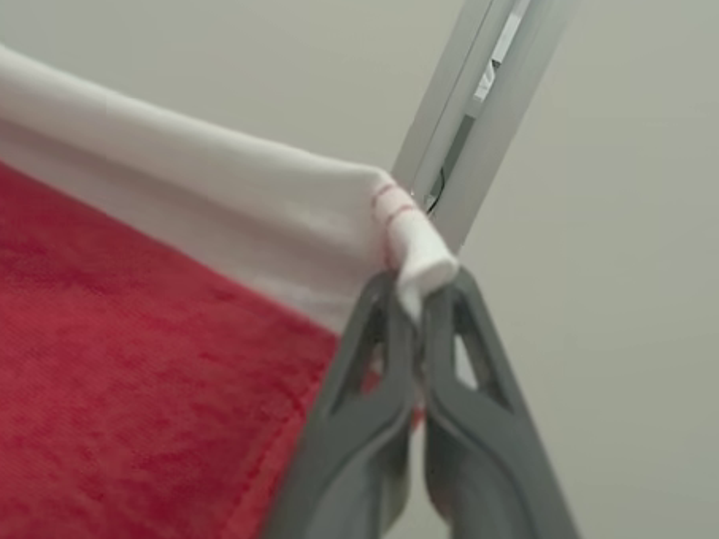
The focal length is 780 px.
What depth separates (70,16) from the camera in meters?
0.648

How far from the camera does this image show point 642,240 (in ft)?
1.898

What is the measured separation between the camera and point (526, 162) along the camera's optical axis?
591mm

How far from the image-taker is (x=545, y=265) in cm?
60.1

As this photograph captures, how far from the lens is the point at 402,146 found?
0.611 metres

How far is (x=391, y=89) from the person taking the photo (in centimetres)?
60.3

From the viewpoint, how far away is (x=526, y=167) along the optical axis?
23.30 inches

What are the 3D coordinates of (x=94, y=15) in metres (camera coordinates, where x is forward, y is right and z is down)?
(0.643, -0.216, -0.209)

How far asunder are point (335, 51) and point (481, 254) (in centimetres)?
19.6

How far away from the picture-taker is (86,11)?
25.36 inches

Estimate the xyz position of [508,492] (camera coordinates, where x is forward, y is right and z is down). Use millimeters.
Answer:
(69, 13, 19)

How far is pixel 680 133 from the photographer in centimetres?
55.5

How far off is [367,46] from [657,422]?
0.368 metres

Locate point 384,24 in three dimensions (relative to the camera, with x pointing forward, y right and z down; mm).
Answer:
(594, 19, -190)
